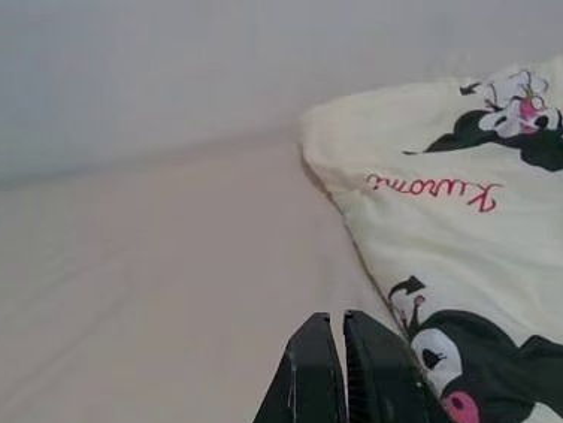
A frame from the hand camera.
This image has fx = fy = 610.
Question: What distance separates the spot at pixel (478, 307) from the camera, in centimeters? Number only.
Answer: 51.8

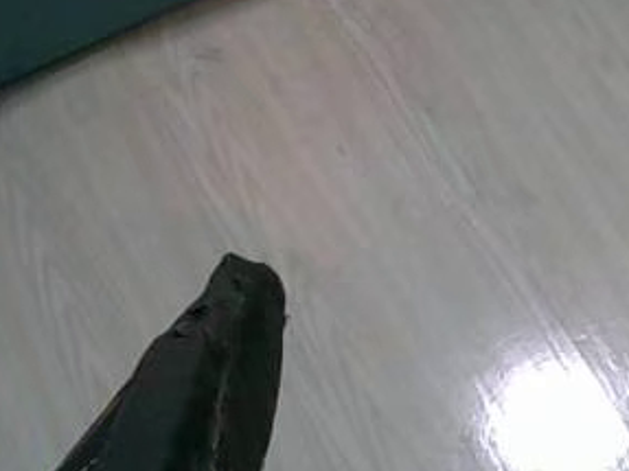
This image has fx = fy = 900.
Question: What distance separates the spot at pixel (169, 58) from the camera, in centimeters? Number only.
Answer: 83.7

